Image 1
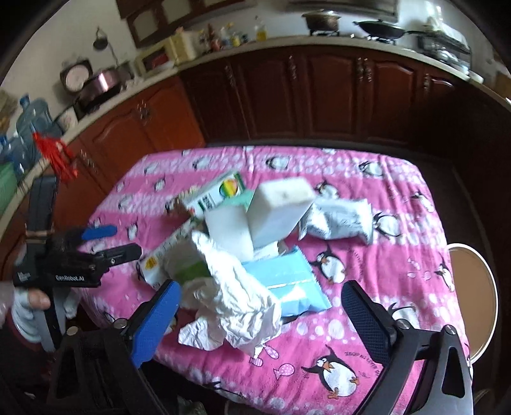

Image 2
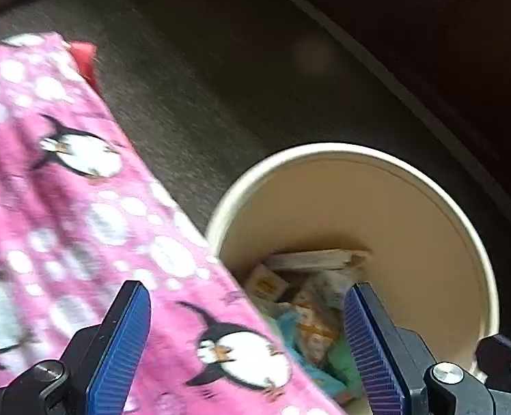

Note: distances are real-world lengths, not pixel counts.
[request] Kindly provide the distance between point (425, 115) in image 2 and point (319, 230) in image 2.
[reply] 29.6 in
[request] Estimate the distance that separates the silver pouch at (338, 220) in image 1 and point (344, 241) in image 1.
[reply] 1.3 in
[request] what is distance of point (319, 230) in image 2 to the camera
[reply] 18.5 in
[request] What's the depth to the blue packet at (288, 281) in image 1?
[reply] 7.3 in
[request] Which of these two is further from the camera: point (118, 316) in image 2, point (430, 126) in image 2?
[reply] point (430, 126) in image 2
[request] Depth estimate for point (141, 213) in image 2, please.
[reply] 8.6 in
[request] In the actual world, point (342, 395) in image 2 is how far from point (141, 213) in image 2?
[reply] 13.9 in
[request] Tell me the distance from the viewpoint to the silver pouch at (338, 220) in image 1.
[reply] 9.5 in
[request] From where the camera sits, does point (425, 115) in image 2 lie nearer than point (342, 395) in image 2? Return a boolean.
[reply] false
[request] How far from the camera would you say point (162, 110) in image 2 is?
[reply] 37.1 in
